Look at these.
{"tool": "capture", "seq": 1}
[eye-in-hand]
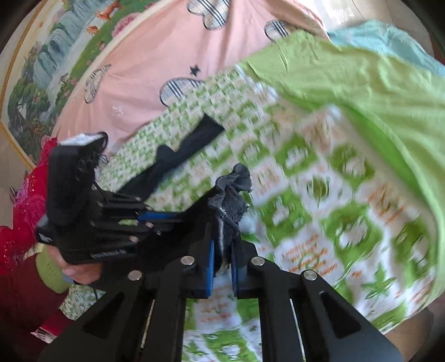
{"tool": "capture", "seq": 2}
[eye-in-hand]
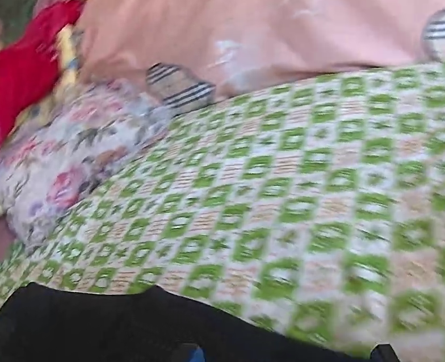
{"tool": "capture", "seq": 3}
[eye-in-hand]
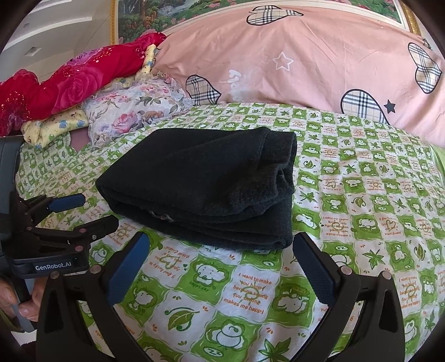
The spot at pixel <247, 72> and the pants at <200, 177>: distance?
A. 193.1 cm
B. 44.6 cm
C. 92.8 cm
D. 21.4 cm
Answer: B. 44.6 cm
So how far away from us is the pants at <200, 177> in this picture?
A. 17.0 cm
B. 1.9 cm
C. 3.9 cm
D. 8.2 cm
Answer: A. 17.0 cm
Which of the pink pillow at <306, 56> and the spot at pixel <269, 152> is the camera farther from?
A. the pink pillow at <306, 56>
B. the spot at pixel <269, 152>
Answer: A. the pink pillow at <306, 56>
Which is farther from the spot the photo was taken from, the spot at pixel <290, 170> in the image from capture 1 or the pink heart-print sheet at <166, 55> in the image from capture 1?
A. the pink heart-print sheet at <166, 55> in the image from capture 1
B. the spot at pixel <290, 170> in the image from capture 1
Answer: A. the pink heart-print sheet at <166, 55> in the image from capture 1
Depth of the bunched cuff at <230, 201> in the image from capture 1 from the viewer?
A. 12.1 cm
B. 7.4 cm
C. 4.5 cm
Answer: A. 12.1 cm
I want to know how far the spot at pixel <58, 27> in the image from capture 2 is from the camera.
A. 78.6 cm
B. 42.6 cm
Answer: A. 78.6 cm
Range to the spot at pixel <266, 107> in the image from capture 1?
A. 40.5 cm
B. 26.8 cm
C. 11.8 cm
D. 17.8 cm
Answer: B. 26.8 cm
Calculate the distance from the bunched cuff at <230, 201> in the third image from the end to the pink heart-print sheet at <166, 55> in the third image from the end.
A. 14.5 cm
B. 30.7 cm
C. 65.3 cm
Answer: C. 65.3 cm
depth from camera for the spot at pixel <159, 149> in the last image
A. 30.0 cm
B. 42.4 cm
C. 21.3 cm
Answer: C. 21.3 cm
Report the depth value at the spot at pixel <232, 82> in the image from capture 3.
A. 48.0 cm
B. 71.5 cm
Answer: A. 48.0 cm
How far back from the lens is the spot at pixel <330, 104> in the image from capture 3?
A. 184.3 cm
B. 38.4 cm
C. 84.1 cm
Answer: B. 38.4 cm
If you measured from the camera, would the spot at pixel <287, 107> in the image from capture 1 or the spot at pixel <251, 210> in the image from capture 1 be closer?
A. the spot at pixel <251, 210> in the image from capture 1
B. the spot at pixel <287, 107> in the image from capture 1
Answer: A. the spot at pixel <251, 210> in the image from capture 1
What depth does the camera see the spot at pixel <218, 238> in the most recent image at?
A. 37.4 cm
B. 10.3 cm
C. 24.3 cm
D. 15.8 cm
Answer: D. 15.8 cm
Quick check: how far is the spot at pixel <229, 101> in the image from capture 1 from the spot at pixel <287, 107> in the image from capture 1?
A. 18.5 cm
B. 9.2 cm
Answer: A. 18.5 cm
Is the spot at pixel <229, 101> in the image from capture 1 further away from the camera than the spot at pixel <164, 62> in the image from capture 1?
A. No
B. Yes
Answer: A. No
